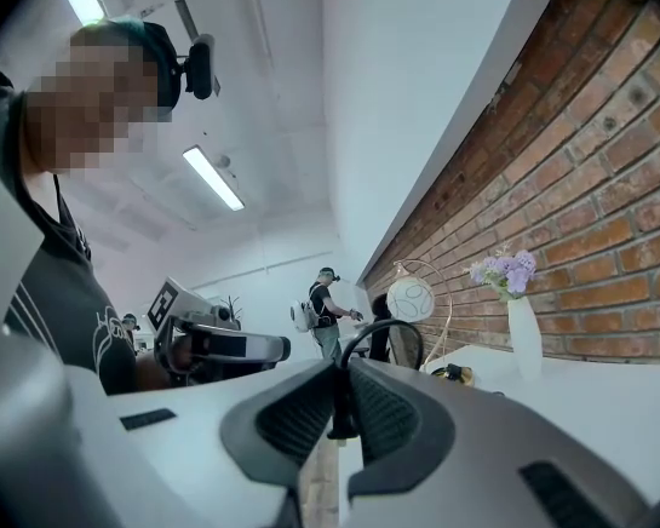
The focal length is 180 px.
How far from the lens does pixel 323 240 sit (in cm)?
340.5

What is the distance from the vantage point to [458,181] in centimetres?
55.4

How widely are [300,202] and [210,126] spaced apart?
2.039 meters

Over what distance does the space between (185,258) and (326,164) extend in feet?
11.001

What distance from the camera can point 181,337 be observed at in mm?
161

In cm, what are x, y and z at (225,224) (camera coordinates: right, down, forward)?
(-215.4, -81.6, 349.6)

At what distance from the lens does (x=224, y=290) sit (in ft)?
10.487

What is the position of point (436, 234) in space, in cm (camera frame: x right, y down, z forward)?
(50.3, -14.3, 78.3)

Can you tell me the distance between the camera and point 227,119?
160.0 cm

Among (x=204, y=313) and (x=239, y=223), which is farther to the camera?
(x=239, y=223)

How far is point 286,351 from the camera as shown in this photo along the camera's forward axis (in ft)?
0.551

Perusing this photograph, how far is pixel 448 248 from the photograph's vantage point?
71.6 centimetres

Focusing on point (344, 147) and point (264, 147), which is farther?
point (264, 147)

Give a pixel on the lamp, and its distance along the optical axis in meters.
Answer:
(412, 300), 0.432 meters

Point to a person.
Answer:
(321, 305)

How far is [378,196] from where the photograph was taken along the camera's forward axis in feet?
3.379

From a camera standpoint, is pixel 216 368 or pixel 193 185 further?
pixel 193 185

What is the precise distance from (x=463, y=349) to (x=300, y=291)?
278.5cm

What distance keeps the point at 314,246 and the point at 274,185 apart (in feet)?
4.157
